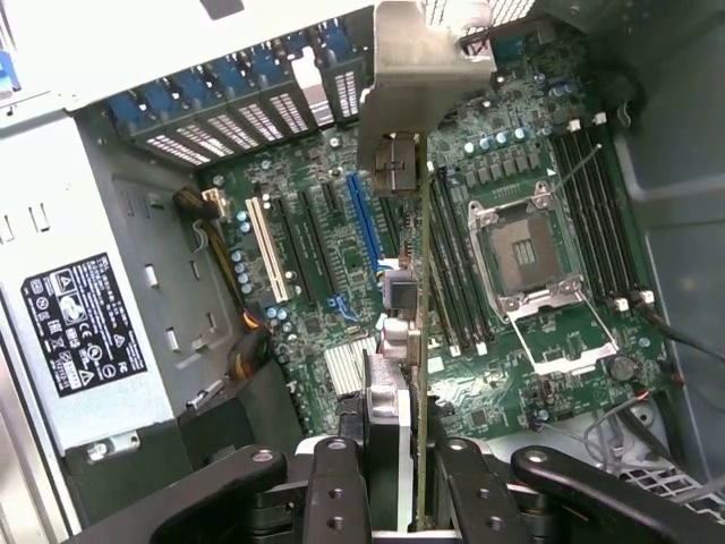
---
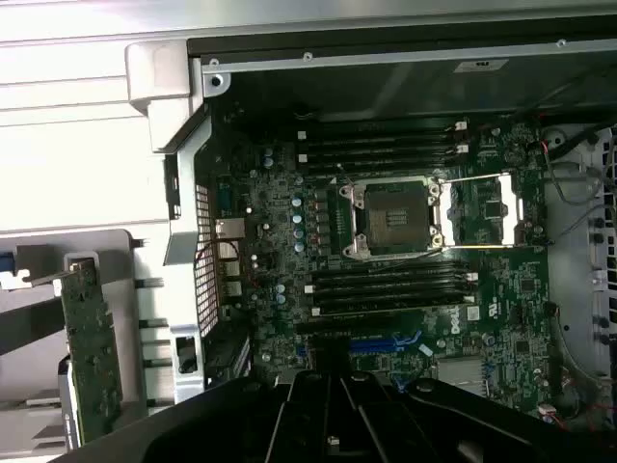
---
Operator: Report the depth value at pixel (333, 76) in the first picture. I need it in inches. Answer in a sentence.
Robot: The z-distance from the camera to pixel (333, 76) in the first picture is 11 inches.
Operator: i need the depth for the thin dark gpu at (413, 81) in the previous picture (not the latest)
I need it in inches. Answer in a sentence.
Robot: The distance between the camera and the thin dark gpu at (413, 81) in the previous picture (not the latest) comes out to 4 inches.
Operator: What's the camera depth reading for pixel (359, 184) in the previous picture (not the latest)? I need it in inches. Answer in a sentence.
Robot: The z-distance from the camera to pixel (359, 184) in the previous picture (not the latest) is 14 inches.
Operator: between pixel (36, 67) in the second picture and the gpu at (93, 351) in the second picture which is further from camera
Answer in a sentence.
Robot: Of pixel (36, 67) in the second picture and the gpu at (93, 351) in the second picture, the one sitting further away is pixel (36, 67) in the second picture.
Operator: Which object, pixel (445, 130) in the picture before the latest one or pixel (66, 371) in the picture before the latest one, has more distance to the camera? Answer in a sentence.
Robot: Between pixel (445, 130) in the picture before the latest one and pixel (66, 371) in the picture before the latest one, the one lying at greater depth is pixel (445, 130) in the picture before the latest one.
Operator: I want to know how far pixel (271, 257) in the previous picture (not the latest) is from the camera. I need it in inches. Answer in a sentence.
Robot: Looking through the camera, pixel (271, 257) in the previous picture (not the latest) is about 14 inches away.
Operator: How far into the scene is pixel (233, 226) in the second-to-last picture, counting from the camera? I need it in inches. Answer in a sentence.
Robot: The depth at pixel (233, 226) in the second-to-last picture is 15 inches.
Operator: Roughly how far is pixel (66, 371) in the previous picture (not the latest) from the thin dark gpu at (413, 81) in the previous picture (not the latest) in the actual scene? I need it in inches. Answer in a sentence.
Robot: A string stretched from pixel (66, 371) in the previous picture (not the latest) to the thin dark gpu at (413, 81) in the previous picture (not the latest) would measure 9 inches.
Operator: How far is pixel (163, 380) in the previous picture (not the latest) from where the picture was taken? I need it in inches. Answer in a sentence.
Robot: Seen from the camera, pixel (163, 380) in the previous picture (not the latest) lies at a depth of 9 inches.
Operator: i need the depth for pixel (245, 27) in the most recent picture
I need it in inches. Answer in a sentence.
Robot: Relative to the camera, pixel (245, 27) in the most recent picture sits at a depth of 14 inches.
